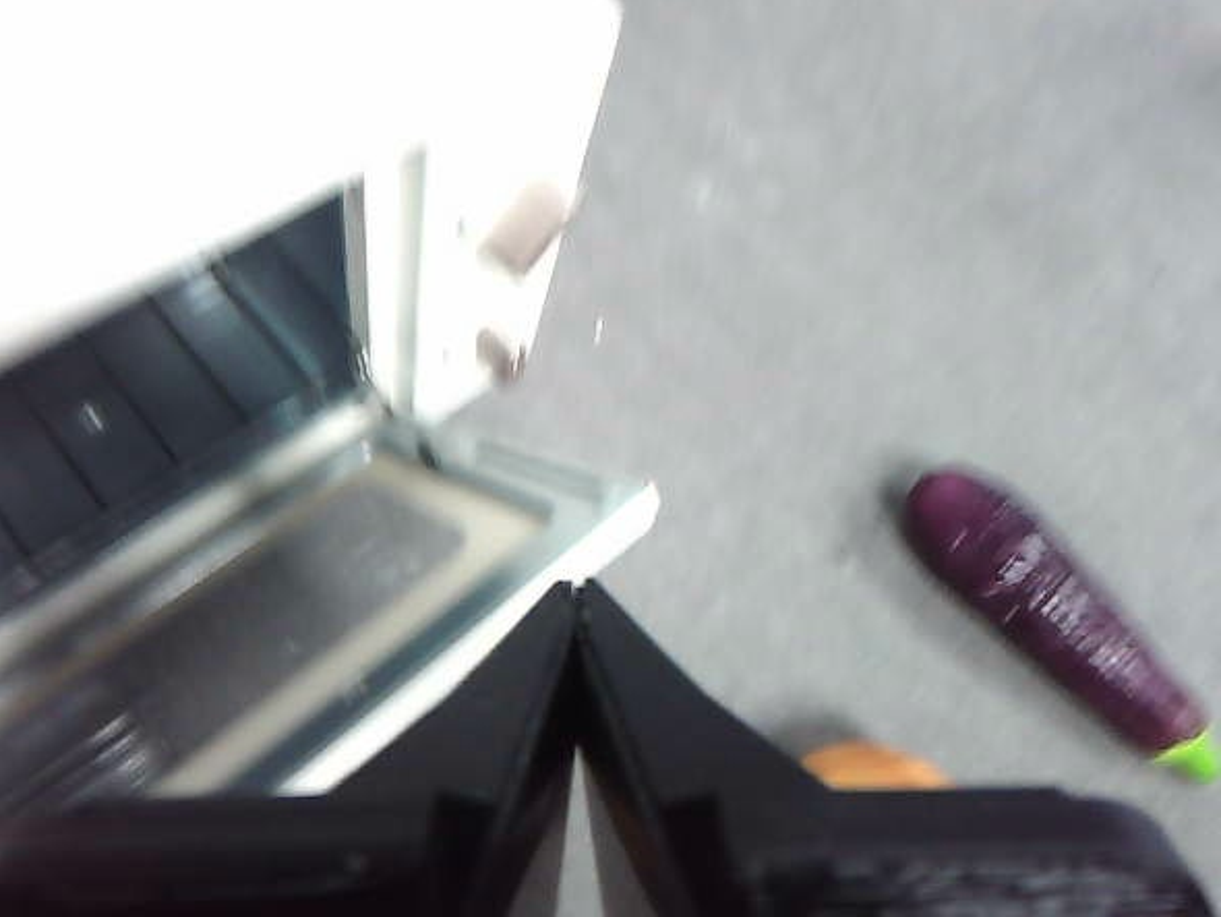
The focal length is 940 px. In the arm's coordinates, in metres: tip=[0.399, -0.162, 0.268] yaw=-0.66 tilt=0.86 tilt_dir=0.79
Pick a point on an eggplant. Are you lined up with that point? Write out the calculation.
Eggplant: pixel (1054, 613)
Going straight down, the gripper lands at: (482, 829)
Offset right in the picture ~ 0.231 m
Offset up in the picture ~ 0.083 m
Picture right, in the arm's axes = (cos(yaw), sin(yaw)) = (cos(-0.66), sin(-0.66)) = (0.790, -0.613)
Picture up, in the arm's axes = (-sin(yaw), cos(yaw)) = (0.613, 0.790)
Move = offset right * picture right + offset up * picture up = 0.231 * (0.790, -0.613) + 0.083 * (0.613, 0.790) = (0.233, -0.076) m
New position = tip + move = (0.399, -0.162) + (0.233, -0.076) = (0.632, -0.238) m
Length of the move = sqrt(0.233**2 + (-0.076)**2) = 0.245 m
Lined up (within 0.02 m)? 0.245 >= 0.02, so no
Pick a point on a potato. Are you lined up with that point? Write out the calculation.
Potato: pixel (874, 764)
Going straight down, the gripper lands at: (482, 829)
Offset right in the picture ~ 0.136 m
Offset up in the picture ~ 0.020 m
Picture right, in the arm's axes = (cos(yaw), sin(yaw)) = (cos(-0.66), sin(-0.66)) = (0.790, -0.613)
Picture up, in the arm's axes = (-sin(yaw), cos(yaw)) = (0.613, 0.790)
Move = offset right * picture right + offset up * picture up = 0.136 * (0.790, -0.613) + 0.020 * (0.613, 0.790) = (0.120, -0.068) m
New position = tip + move = (0.399, -0.162) + (0.120, -0.068) = (0.519, -0.230) m
Length of the move = sqrt(0.120**2 + (-0.068)**2) = 0.138 m
Lined up (within 0.02 m)? 0.138 >= 0.02, so no
